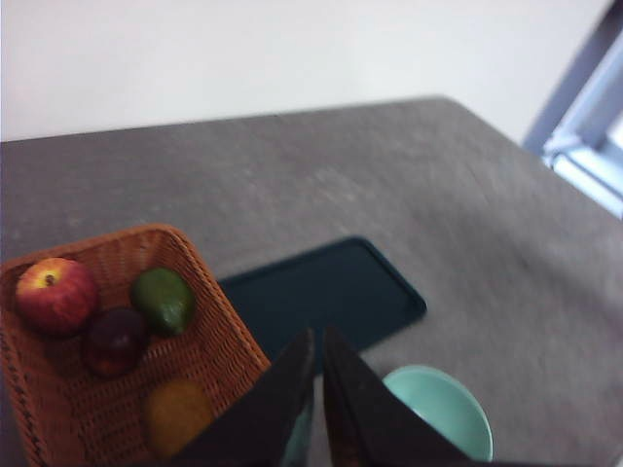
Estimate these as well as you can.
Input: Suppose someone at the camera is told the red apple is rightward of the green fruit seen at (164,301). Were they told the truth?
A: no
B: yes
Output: A: no
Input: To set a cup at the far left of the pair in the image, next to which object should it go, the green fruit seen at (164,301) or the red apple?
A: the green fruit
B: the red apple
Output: B: the red apple
